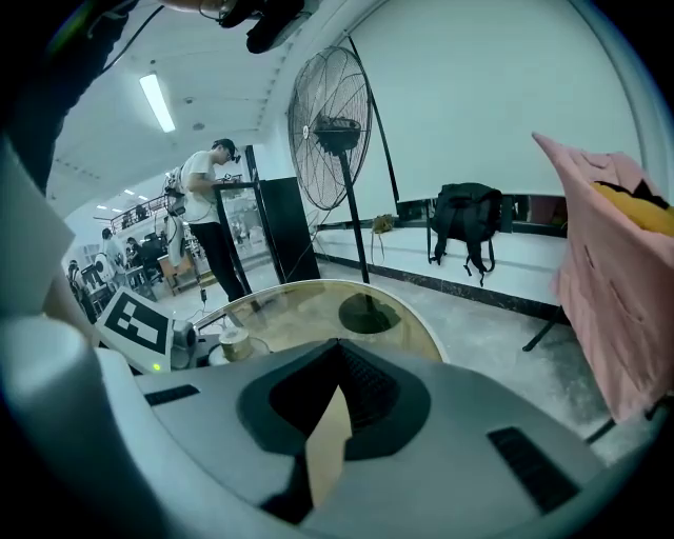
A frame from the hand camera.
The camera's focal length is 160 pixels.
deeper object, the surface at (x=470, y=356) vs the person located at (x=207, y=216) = the person located at (x=207, y=216)
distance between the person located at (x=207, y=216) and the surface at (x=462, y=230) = 1.7 metres
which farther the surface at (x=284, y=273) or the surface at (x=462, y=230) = the surface at (x=284, y=273)
